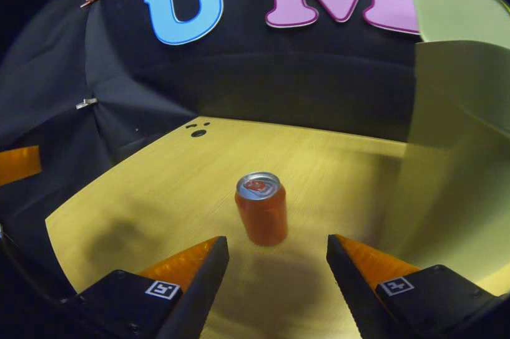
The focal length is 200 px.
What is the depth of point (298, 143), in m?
0.52
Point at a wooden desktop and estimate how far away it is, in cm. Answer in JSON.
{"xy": [155, 199], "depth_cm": 37.1}
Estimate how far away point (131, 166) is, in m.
0.50
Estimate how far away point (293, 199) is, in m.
0.35
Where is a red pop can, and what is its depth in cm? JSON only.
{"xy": [262, 208], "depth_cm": 21.5}
